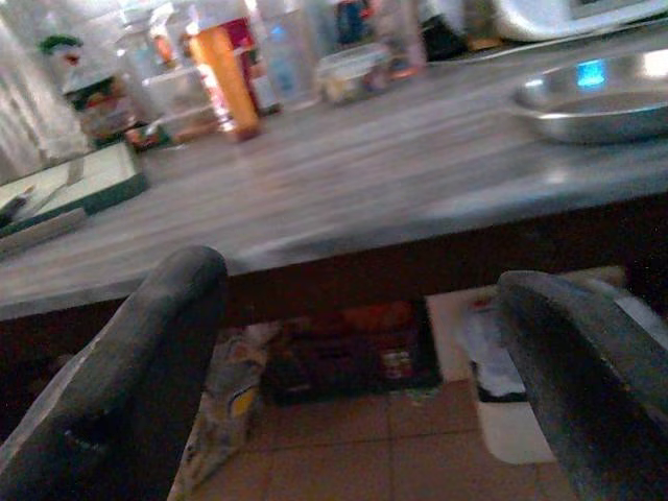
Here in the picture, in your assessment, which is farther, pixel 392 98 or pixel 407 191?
pixel 392 98

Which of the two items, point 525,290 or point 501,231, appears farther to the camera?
point 501,231

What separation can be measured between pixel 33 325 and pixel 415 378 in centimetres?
82.8

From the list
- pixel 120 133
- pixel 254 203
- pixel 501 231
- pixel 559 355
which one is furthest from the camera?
pixel 120 133

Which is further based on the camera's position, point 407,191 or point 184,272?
point 407,191

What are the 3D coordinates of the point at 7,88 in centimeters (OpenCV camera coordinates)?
(-70.7, -33.7, 89.9)

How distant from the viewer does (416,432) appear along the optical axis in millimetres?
927

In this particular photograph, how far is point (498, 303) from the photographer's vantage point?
0.328ft

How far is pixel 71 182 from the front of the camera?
58.7 cm

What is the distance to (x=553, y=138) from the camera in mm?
310

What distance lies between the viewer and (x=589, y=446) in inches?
2.71

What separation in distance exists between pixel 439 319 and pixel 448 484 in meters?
0.324

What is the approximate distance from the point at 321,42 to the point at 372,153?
527mm

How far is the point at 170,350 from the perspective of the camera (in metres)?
0.069

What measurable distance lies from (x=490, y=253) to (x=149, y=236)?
292 millimetres

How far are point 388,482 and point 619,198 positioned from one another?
0.790m

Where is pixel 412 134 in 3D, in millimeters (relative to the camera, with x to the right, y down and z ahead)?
(75, -114, 428)

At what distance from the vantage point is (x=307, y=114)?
2.169ft

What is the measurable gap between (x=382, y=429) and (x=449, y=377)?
19.3 cm

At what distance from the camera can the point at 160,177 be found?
568 mm

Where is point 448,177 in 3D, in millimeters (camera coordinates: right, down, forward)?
(82, -51, 316)

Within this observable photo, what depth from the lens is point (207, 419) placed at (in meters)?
0.907

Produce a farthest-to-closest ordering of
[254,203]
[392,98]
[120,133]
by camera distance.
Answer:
[120,133] > [392,98] > [254,203]
